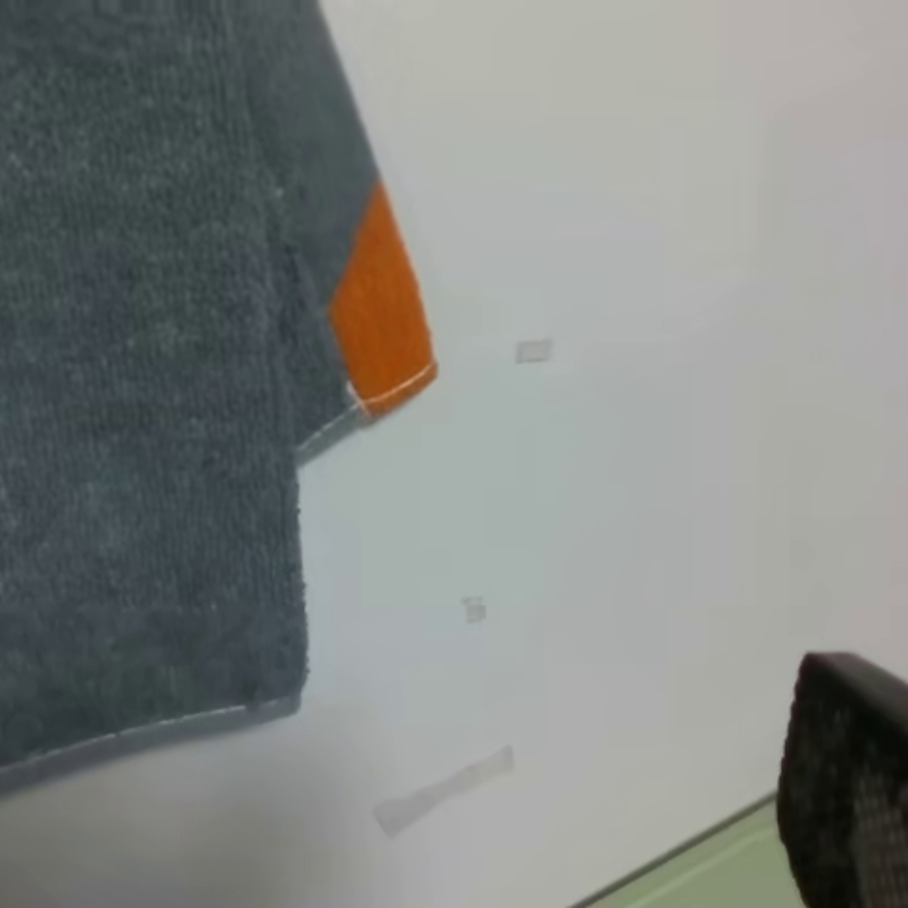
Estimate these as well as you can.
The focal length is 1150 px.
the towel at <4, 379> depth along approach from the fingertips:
12.3 centimeters.
